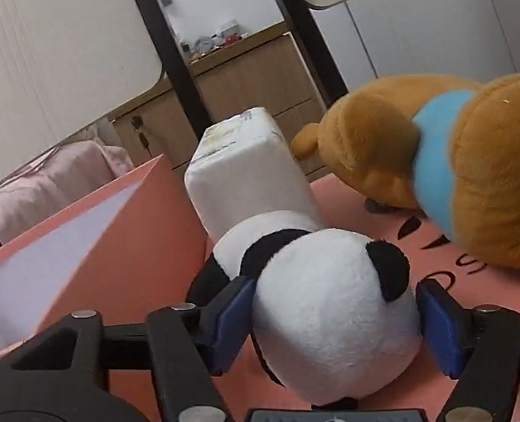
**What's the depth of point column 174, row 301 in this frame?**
about 26 cm

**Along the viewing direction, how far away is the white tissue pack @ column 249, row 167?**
about 23 cm

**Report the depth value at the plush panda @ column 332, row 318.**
about 12 cm

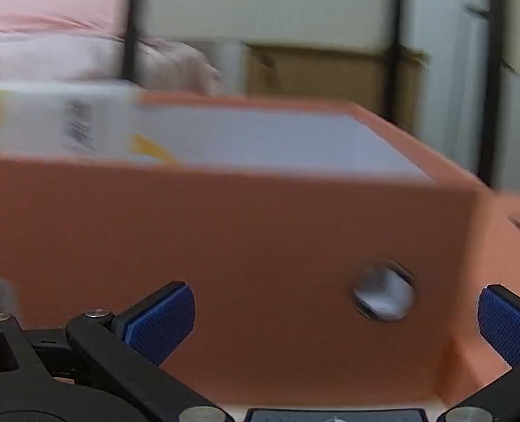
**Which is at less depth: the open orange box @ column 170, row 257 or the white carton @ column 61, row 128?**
the open orange box

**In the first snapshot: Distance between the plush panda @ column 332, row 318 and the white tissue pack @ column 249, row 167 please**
about 12 cm

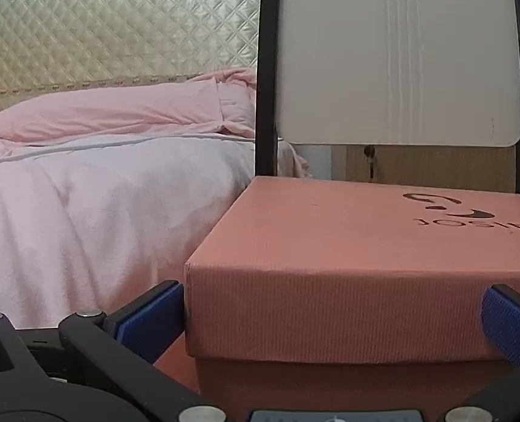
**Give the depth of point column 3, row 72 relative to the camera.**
about 129 cm

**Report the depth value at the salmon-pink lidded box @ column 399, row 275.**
about 13 cm

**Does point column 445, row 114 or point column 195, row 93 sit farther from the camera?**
point column 195, row 93

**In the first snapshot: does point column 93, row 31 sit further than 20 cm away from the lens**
yep

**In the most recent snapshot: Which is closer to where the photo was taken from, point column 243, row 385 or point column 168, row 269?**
point column 243, row 385

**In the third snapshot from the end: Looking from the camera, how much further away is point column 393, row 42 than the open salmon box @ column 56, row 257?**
about 65 cm

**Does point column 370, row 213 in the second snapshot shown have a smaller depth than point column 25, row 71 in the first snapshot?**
yep

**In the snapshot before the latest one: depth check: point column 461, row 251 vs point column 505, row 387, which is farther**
point column 461, row 251

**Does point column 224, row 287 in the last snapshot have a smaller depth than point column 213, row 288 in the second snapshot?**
yep

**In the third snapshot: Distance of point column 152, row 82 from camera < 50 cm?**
nope

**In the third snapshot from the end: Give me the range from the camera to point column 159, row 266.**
about 26 cm

